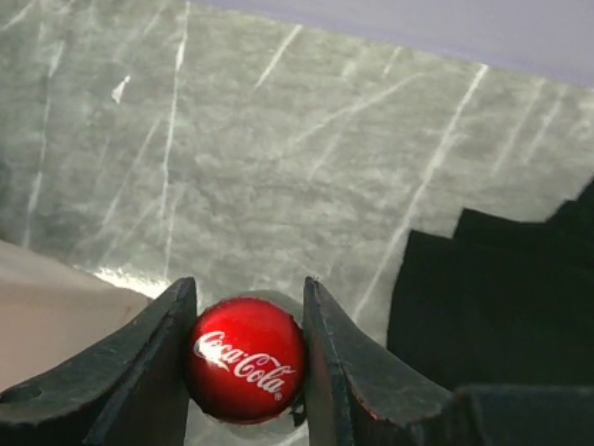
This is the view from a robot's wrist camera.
sensor-to-surface at 549,184 distance:
42.7 cm
the surface at 479,190 distance from viewpoint:
42.5 cm
the surface at 549,225 to the surface at 389,86 straight line:
15.6 cm
the surface at 413,110 depth (from camera):
43.6 cm
depth at the surface at 267,70:
44.0 cm
